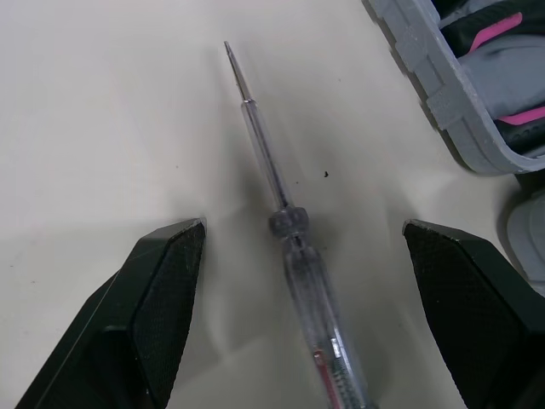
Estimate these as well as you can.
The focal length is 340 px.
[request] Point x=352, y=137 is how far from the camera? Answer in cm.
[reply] Approximately 11.8cm.
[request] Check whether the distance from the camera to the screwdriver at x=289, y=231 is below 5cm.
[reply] No.
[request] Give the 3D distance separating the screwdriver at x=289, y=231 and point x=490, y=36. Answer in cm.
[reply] Just about 9.8cm.
